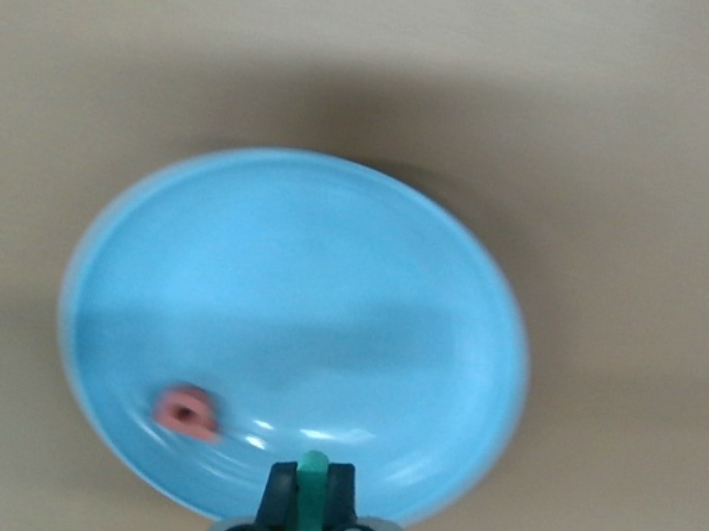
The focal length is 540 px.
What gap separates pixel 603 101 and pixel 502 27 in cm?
4.8

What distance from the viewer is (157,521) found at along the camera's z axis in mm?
306

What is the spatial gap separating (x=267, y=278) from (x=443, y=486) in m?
0.132

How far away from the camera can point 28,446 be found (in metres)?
0.289

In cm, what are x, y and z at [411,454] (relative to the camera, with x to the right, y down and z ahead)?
(2.8, 9.5, 26.6)

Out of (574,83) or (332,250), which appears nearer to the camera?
(574,83)

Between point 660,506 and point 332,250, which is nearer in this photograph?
point 332,250

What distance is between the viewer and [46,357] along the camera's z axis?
0.264 m

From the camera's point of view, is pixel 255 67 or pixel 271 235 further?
pixel 271 235

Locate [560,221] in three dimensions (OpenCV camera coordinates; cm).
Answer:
(8.5, -1.8, 22.5)

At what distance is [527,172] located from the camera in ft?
0.716

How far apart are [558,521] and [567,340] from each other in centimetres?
11.7

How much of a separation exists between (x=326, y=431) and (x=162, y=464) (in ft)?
0.271

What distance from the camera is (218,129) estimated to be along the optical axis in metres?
0.217

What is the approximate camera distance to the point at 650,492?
0.921ft

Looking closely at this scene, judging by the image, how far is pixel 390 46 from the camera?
7.96 inches

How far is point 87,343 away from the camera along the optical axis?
0.232m

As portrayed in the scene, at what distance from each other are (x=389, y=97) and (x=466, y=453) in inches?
6.46

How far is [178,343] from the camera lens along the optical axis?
254 millimetres

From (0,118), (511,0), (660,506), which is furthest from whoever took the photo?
(660,506)

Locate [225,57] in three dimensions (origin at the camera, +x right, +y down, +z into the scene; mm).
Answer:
(-49, -78, 206)

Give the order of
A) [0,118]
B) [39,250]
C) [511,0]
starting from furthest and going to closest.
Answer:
[39,250] > [0,118] > [511,0]

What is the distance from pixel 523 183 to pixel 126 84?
16.1 cm
